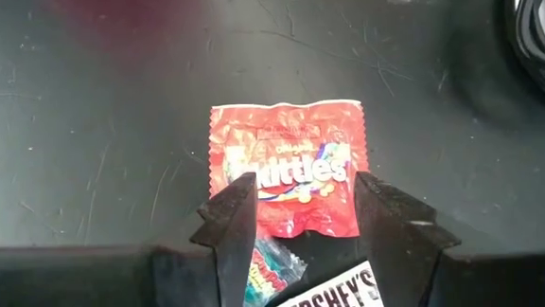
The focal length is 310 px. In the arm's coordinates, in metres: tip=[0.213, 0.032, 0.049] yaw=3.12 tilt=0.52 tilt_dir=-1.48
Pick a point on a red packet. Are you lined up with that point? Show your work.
Red packet: pixel (289, 166)
Where the gripper would land: (305, 185)
Gap right in the picture ≈ -0.008 m
Gap up in the picture ≈ 0.010 m
Picture right, in the arm's axes = (cos(yaw), sin(yaw)) = (cos(3.12), sin(3.12)) = (-1.000, 0.022)
Picture up, in the arm's axes = (-sin(yaw), cos(yaw)) = (-0.022, -1.000)
Move = gap right × picture right + gap up × picture up = -0.008 × (-1.000, 0.022) + 0.010 × (-0.022, -1.000) = (0.008, -0.010) m
New position = tip + move = (0.213, 0.032) + (0.008, -0.010) = (0.221, 0.022) m
Length of the move = √(0.008² + (-0.010)²) = 0.013 m
Lined up (within 0.02 m)? 0.013 < 0.02, so yes
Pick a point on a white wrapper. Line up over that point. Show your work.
White wrapper: pixel (341, 291)
Where the gripper would land: (305, 185)
Gap right in the picture ≈ 0.018 m
Gap up in the picture ≈ -0.054 m
Picture right, in the arm's axes = (cos(yaw), sin(yaw)) = (cos(3.12), sin(3.12)) = (-1.000, 0.022)
Picture up, in the arm's axes = (-sin(yaw), cos(yaw)) = (-0.022, -1.000)
Move = gap right × picture right + gap up × picture up = 0.018 × (-1.000, 0.022) + (-0.054) × (-0.022, -1.000) = (-0.017, 0.054) m
New position = tip + move = (0.213, 0.032) + (-0.017, 0.054) = (0.196, 0.086) m
Length of the move = √((-0.017)² + 0.054²) = 0.057 m
Lined up before the move (within 0.02 m)? 0.057 ≥ 0.02, so no
